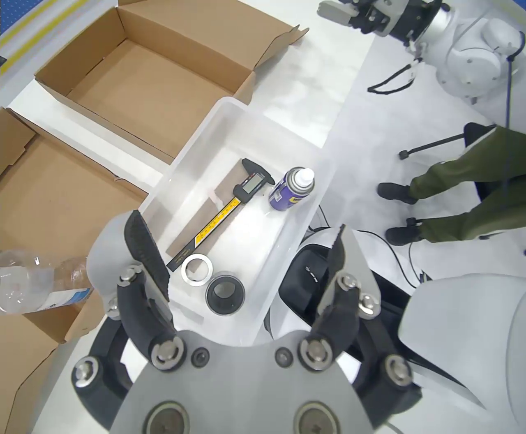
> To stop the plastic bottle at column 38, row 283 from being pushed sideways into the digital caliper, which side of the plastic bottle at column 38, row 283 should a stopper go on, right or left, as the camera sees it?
right
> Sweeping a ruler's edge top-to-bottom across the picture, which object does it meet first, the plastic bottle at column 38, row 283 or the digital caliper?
the digital caliper
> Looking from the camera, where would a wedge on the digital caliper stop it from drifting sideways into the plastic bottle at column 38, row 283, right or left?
left
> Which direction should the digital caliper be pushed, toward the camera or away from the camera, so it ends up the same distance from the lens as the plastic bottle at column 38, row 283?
toward the camera
